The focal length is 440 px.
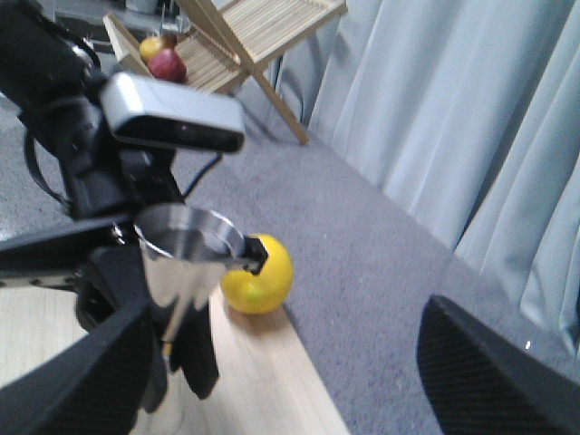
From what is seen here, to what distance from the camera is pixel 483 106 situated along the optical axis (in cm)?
60.2

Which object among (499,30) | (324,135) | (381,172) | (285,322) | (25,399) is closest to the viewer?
(25,399)

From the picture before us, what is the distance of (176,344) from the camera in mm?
214

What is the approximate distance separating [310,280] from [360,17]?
0.558 meters

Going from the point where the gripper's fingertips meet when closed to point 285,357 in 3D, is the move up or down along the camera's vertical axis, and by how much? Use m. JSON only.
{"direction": "down", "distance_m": 0.090}

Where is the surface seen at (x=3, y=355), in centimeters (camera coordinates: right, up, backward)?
(-20.0, -10.2, -30.9)

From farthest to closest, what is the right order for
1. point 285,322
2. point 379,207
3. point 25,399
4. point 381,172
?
1. point 381,172
2. point 379,207
3. point 285,322
4. point 25,399

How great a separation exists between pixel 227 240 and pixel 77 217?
0.090 metres

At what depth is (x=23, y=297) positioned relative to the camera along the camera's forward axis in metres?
0.358

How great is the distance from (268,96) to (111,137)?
600mm

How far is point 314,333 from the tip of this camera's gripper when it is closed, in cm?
32.0

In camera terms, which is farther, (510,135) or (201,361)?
(510,135)

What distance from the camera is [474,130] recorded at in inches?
24.26

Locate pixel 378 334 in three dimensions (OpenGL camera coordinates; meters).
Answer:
(0.086, -0.128, -0.449)

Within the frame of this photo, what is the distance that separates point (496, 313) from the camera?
53.8 cm

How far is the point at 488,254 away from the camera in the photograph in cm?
59.4

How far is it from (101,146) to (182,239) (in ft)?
0.289

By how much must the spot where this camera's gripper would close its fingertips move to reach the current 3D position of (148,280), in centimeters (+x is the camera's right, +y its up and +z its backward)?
(-6.7, -0.1, -8.7)

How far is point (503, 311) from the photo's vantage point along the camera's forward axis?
54.5cm

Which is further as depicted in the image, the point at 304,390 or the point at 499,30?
the point at 499,30

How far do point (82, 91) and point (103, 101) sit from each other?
3.81 inches

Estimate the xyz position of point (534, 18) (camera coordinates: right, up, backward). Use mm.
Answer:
(296, 233, -550)

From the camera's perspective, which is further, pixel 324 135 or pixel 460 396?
pixel 324 135

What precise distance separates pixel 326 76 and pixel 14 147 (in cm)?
58.6

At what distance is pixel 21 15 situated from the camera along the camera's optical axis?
29.0cm

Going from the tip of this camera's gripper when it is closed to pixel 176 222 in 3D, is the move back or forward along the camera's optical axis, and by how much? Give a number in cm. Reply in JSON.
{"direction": "forward", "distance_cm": 9.4}

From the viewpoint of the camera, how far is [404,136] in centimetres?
77.9
